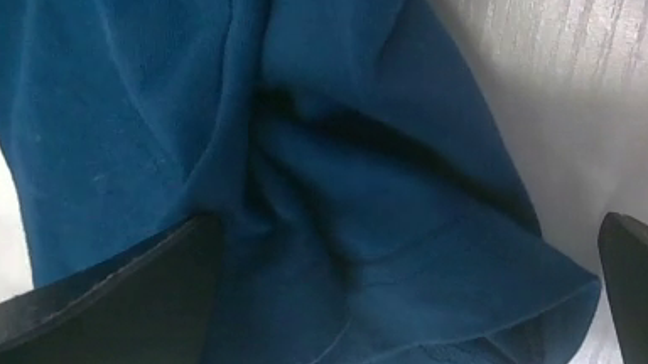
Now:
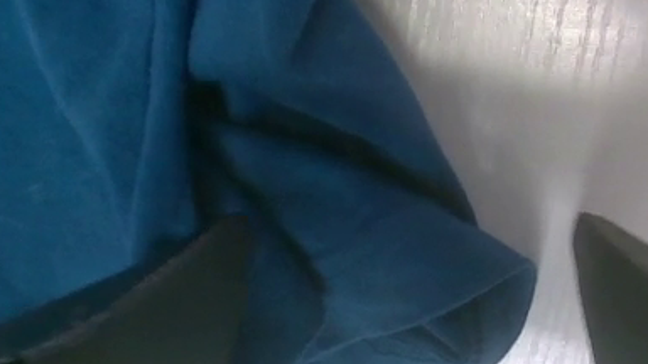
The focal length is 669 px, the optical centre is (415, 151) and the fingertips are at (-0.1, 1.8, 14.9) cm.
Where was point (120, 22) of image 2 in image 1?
[196, 18]
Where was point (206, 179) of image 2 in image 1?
[259, 176]
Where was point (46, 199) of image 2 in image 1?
[111, 189]
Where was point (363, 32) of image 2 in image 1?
[441, 41]
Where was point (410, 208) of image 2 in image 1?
[474, 218]
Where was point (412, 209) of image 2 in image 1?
[476, 219]
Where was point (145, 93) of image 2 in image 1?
[218, 89]
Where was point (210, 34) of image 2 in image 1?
[288, 36]
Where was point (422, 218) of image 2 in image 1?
[486, 228]
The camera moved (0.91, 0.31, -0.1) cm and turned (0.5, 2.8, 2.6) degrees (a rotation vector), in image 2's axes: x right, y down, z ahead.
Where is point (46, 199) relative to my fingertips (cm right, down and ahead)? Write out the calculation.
Same point in image 1: (111, 189)
Lens distortion: small, but there's too little parallax to triangulate reliably
Depth by eye ≈ 18.2 cm
Right of the camera ≈ -10.2 cm
Down from the camera ≈ 1.3 cm
From the fingertips = (right, down, depth) − fingertips = (-10.2, 1.3, 18.2) − (-0.1, 1.8, 14.9) = (-10.1, -0.5, 3.3) cm
If I closed now, would that point be between the fingertips? no
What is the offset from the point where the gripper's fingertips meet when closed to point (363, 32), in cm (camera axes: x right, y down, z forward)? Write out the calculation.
Same point in image 1: (441, 41)
Lens distortion: small
Without the rotation = (441, 41) rotated by (-0.5, -2.8, -2.6) degrees = (403, 47)
Shift in x = 403 − 363 = 40 px
Pixels from centre = 403 − 415 = -12 px
Depth = (focal length × move right − pixels from centre × move ahead) / shift = (669 × 0.91 − (-12) × (-0.1)) / 40 = (608.79 − 1.2) / 40 = 607.59 / 40 = 15.2 cm
Right of the camera = (x − centre x) × depth / focal length = (363 − 415) × 15.2 / 669 = -1.2 cm
Down from the camera = (y − centre y) × depth / focal length = (32 − 151) × 15.2 / 669 = -2.7 cm
From the fingertips = (right, down, depth) − fingertips = (-1.2, -2.7, 15.2) − (-0.1, 1.8, 14.9) = (-1.1, -4.5, 0.3) cm
If I closed now, would that point be between the fingertips? no
